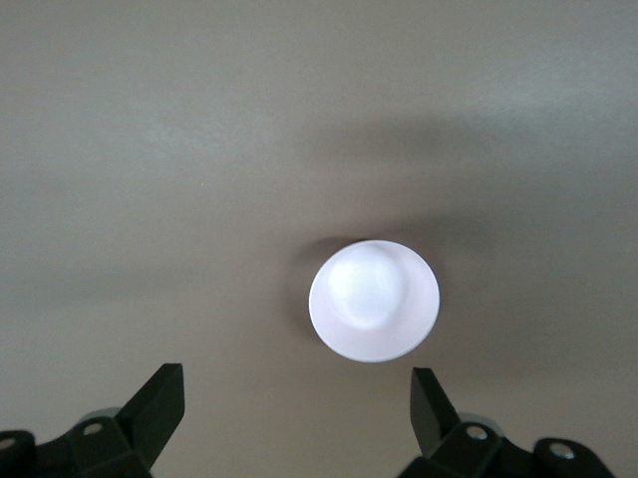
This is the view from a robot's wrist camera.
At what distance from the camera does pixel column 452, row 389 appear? About 42.4 cm from the camera.
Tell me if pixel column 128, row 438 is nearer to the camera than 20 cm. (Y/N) Y
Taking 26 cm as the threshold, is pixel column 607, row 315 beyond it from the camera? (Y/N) Y
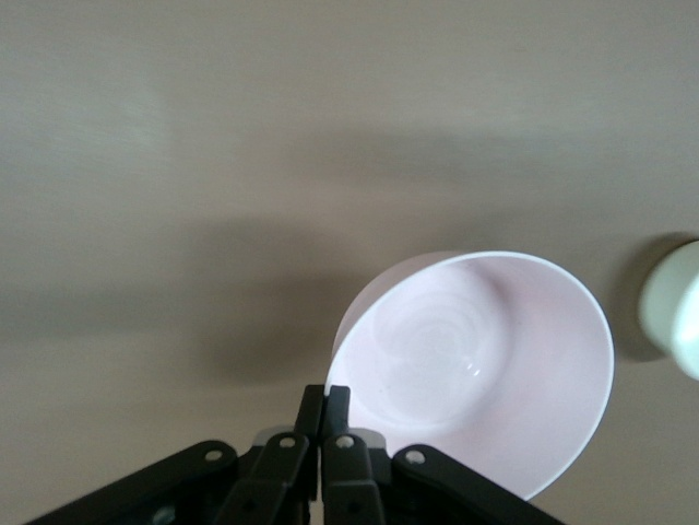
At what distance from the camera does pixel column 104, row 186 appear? About 25.2 cm from the camera.
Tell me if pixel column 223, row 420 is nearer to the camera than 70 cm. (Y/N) Y
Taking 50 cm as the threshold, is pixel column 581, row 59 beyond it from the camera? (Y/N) N
